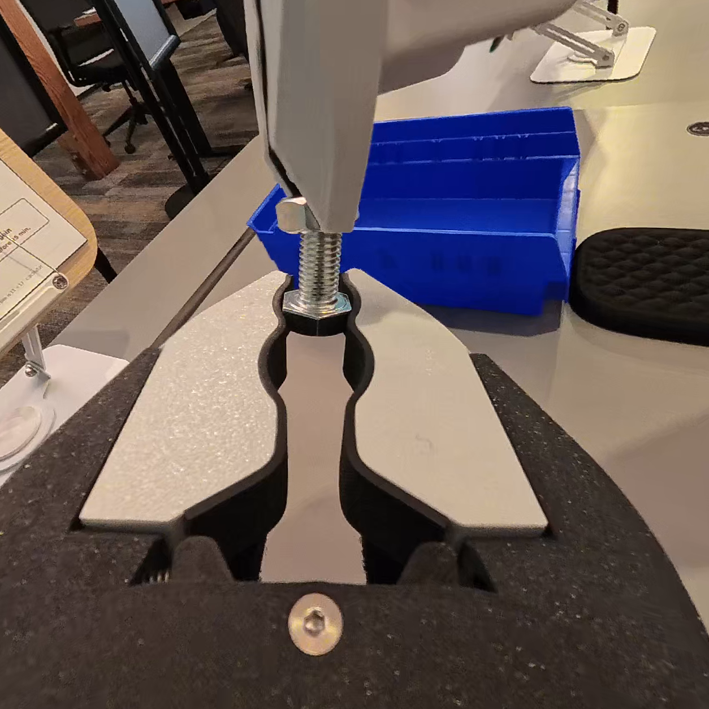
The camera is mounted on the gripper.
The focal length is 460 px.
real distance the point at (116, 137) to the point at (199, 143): 122.9 cm
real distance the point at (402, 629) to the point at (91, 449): 5.3 cm
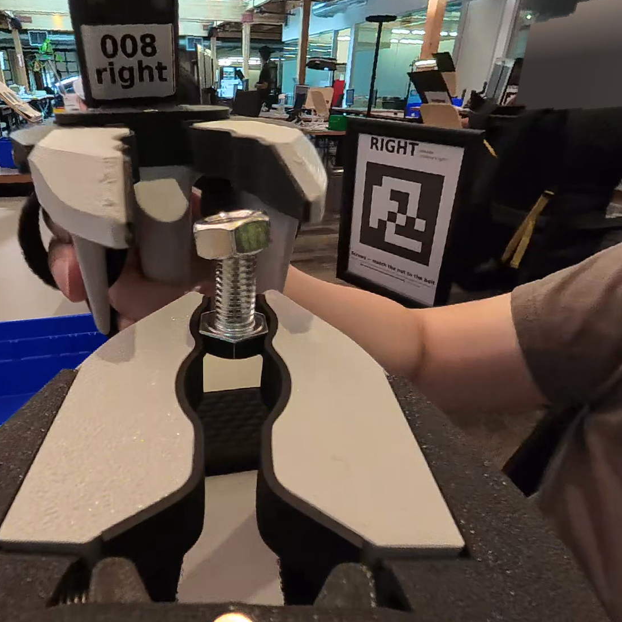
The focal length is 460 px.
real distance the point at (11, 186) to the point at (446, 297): 175.9 cm
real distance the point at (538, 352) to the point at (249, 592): 29.1 cm
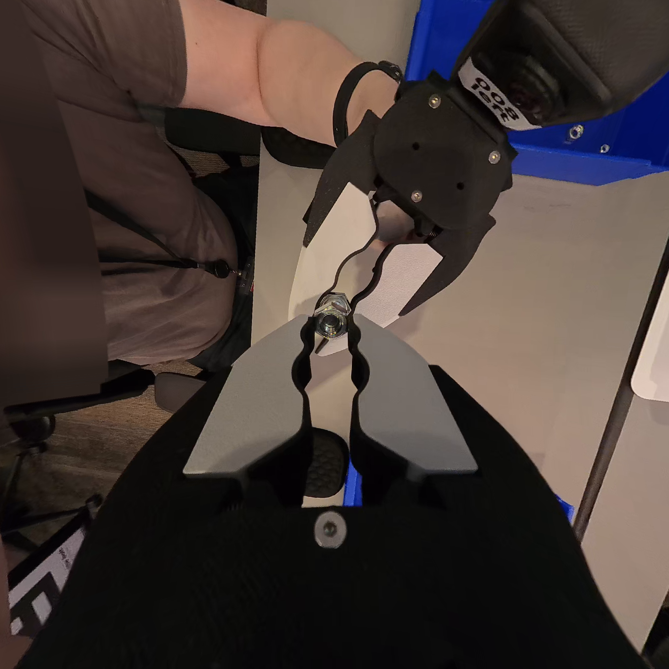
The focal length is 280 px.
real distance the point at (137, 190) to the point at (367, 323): 37.6 cm
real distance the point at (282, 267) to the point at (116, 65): 26.4 cm
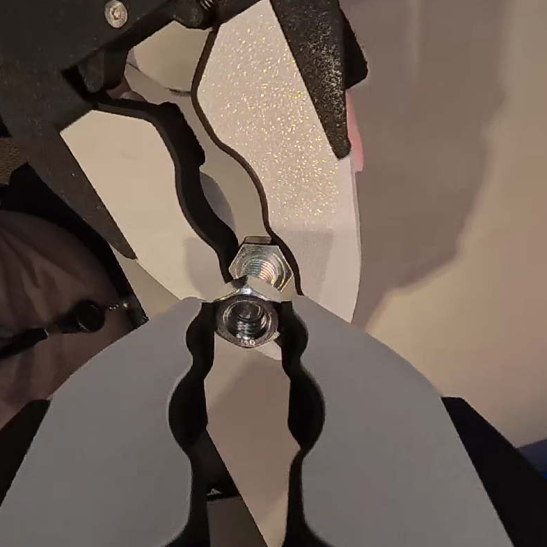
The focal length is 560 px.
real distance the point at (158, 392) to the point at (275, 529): 44.6 cm
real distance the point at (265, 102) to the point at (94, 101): 4.8 cm
